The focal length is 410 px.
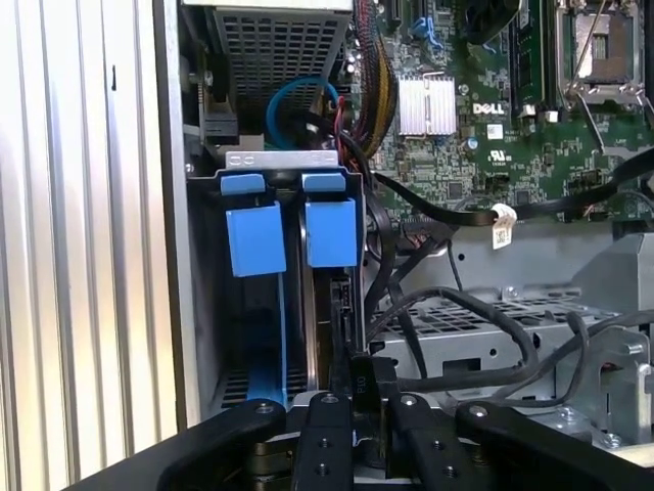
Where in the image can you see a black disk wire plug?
(366, 381)

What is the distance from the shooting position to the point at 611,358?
0.20m

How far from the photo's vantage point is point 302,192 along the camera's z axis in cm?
16.2

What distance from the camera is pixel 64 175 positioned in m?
0.29

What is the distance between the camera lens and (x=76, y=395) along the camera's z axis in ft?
0.96

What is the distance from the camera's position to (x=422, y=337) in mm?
232

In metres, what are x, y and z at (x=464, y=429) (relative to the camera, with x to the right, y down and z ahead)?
(0.036, 0.048, 0.107)

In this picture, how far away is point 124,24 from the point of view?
0.960ft

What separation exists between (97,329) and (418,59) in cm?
31.2

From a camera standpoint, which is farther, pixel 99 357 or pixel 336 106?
pixel 99 357

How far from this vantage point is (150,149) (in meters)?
0.30

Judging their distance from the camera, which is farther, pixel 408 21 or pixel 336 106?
pixel 408 21

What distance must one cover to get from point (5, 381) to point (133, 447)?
0.332ft

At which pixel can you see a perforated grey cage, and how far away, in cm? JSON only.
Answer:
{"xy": [489, 321], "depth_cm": 25.4}

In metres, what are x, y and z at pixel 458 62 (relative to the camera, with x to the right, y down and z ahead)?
(0.100, -0.143, 0.308)

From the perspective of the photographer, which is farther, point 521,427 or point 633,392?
point 633,392

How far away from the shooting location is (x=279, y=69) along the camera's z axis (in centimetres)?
19.9

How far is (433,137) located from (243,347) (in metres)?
0.21

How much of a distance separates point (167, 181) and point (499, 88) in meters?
0.28
